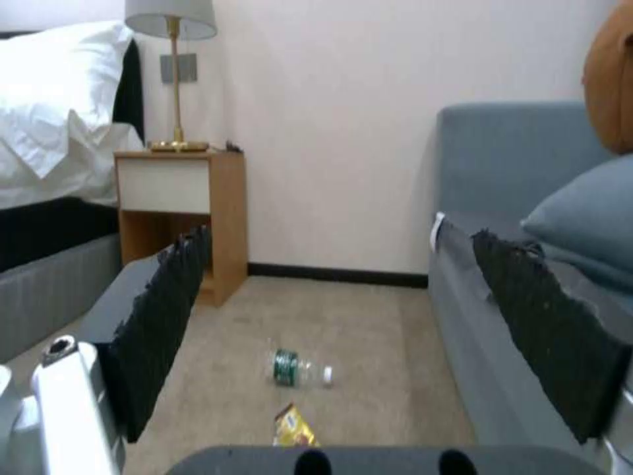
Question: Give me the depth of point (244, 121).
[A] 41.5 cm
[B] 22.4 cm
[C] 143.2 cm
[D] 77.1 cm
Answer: [C] 143.2 cm

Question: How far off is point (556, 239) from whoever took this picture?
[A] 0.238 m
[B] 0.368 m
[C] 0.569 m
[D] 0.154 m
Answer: [C] 0.569 m

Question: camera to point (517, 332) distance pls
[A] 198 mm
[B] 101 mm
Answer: [B] 101 mm

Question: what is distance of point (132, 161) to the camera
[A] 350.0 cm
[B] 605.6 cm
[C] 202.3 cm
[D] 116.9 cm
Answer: [D] 116.9 cm

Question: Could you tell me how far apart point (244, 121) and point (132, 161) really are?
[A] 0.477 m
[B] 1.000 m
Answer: [A] 0.477 m

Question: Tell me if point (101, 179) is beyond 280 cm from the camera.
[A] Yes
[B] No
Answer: [B] No

